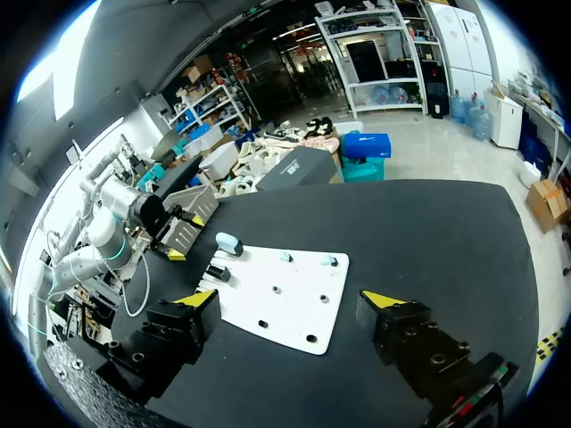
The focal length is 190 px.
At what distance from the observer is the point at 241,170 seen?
1222mm

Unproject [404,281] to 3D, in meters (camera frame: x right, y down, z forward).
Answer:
(0.163, 0.081, 0.222)

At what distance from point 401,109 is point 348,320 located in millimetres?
3365

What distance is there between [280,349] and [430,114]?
325.6 cm

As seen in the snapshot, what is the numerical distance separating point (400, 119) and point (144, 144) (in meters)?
5.466

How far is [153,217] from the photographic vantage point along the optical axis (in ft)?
1.116

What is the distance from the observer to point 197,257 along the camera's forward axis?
454 millimetres

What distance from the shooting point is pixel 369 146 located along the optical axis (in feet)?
3.609

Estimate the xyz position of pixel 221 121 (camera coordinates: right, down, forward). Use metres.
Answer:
(-1.313, -1.987, 3.097)

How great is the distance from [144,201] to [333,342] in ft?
1.394

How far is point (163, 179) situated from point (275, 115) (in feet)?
10.581

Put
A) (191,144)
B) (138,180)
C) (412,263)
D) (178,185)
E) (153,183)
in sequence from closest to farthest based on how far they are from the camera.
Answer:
(412,263) < (178,185) < (153,183) < (138,180) < (191,144)

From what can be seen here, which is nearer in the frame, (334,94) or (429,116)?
(429,116)

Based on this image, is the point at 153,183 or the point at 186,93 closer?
the point at 153,183

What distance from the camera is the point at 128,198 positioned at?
0.335 meters

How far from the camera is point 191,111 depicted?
10.887 ft

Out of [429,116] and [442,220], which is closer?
[442,220]

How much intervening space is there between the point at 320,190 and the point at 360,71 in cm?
276.3

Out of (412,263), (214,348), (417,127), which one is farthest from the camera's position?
(417,127)

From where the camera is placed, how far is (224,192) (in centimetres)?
105.7

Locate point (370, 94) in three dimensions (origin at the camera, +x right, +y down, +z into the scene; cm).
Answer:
(127.2, -203.8, 222.9)

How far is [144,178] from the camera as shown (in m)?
1.605

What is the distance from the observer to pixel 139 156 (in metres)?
1.125
